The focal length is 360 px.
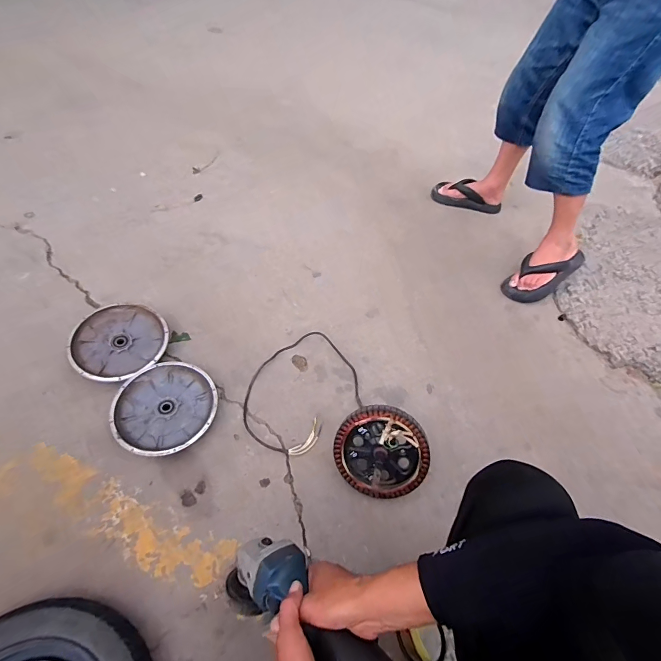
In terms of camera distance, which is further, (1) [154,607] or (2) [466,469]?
(2) [466,469]

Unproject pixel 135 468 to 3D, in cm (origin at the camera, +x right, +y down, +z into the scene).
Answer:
(-39.4, 28.1, 73.6)

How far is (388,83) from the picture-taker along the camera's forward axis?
2066 millimetres

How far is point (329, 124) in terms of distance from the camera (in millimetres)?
1696

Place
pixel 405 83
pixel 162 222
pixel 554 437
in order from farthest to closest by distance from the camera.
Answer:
pixel 405 83
pixel 162 222
pixel 554 437

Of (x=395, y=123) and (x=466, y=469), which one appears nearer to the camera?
(x=466, y=469)

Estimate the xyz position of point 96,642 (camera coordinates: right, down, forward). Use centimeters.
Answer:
(-34.4, 45.9, 53.4)

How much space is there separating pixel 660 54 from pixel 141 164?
5.197ft

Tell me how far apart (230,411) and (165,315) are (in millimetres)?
347

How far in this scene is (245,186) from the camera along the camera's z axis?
1344 mm

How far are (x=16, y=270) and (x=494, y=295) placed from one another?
4.647 feet

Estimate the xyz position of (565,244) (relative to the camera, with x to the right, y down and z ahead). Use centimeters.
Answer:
(70.4, -25.7, 108.7)

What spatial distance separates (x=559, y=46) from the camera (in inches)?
38.37

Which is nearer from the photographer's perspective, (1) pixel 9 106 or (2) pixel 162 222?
(2) pixel 162 222

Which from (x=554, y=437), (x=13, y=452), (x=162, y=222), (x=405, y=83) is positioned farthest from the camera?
(x=405, y=83)

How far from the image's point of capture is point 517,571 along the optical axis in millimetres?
454

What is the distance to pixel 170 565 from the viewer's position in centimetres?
65.1

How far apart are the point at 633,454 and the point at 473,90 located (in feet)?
6.090

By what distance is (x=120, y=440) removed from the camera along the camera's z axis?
73.7cm

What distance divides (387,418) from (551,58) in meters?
1.088

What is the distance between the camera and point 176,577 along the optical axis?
0.639m

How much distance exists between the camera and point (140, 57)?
2.025 meters

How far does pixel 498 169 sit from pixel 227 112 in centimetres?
121.5
